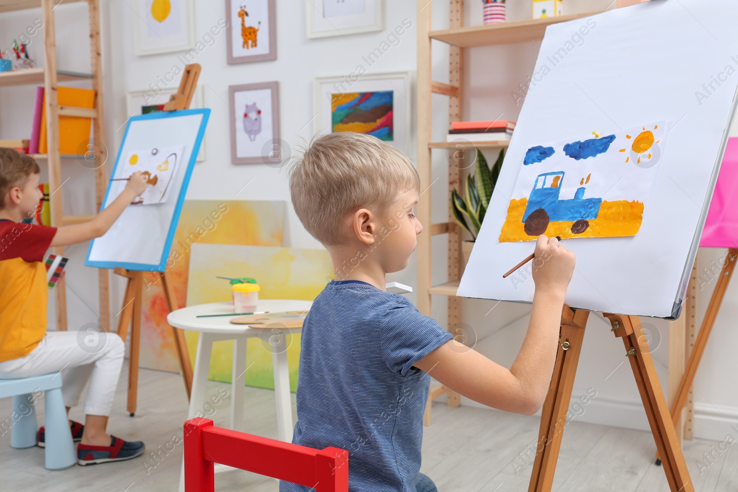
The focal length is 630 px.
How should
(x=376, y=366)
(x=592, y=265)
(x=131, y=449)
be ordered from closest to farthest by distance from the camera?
(x=376, y=366), (x=592, y=265), (x=131, y=449)

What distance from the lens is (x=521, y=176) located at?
1584 mm

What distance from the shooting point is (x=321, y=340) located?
103 cm

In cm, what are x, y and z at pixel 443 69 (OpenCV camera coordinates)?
(34, -79, 283)

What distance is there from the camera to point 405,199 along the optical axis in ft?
3.41

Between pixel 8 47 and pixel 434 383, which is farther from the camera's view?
pixel 8 47

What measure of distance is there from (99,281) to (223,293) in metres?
0.97

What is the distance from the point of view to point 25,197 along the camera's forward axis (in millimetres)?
2189

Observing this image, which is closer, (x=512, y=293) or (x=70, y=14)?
(x=512, y=293)

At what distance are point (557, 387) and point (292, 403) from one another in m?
1.77

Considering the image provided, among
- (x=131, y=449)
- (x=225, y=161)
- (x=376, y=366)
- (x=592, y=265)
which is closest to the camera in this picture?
(x=376, y=366)

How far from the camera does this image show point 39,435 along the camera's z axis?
2457 mm

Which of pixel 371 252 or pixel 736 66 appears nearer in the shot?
pixel 371 252

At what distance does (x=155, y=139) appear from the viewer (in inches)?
104

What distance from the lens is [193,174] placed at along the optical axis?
3.53m

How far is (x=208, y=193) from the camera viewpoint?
3498mm

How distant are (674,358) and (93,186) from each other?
322 cm

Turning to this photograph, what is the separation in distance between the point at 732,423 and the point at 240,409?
1.83 m

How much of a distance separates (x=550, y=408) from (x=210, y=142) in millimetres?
2623

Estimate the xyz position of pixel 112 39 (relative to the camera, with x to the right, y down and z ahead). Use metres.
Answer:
(-1.50, -1.20, 3.70)

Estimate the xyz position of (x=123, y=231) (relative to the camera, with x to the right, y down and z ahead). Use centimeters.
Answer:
(-103, -6, 265)

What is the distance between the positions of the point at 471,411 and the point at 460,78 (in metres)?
1.48

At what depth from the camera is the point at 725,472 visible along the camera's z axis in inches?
82.7
